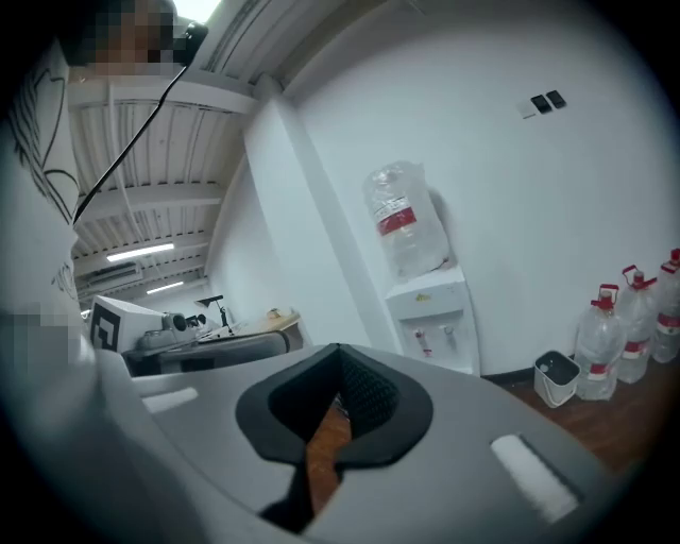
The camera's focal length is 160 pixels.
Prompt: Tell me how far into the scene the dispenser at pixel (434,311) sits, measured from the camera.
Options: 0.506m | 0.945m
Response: 0.506m

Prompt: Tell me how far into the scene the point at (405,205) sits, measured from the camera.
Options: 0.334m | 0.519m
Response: 0.519m

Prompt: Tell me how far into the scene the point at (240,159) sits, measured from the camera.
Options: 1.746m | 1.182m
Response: 1.746m

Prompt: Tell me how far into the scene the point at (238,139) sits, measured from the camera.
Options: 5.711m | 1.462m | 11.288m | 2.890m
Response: 1.462m

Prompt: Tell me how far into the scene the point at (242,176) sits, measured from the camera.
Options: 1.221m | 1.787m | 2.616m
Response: 1.787m

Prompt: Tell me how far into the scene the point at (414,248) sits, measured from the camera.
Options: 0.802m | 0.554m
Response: 0.554m

